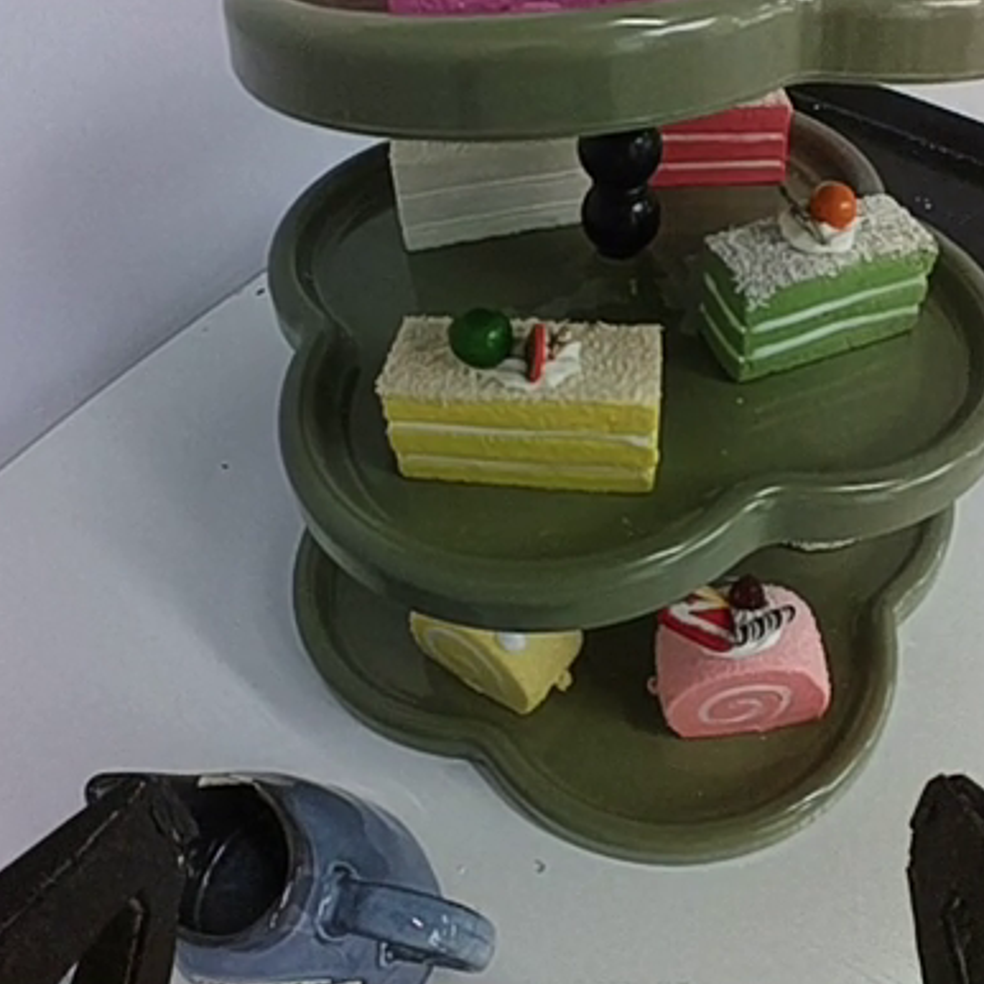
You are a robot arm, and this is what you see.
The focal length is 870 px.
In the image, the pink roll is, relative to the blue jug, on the right.
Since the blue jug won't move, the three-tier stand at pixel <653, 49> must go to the left in the image to meet it.
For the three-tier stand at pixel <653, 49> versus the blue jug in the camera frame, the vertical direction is up.
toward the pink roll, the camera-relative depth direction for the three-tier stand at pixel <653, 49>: farther
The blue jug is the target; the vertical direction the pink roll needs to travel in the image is down.
